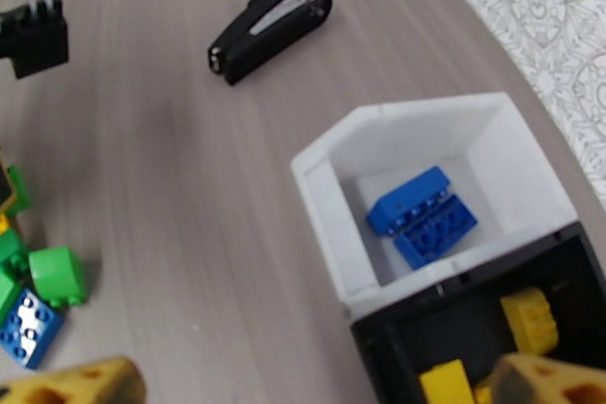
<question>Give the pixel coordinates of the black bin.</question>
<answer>column 590, row 274</answer>
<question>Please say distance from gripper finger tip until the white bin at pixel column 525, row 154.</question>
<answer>27cm, roughly.</answer>
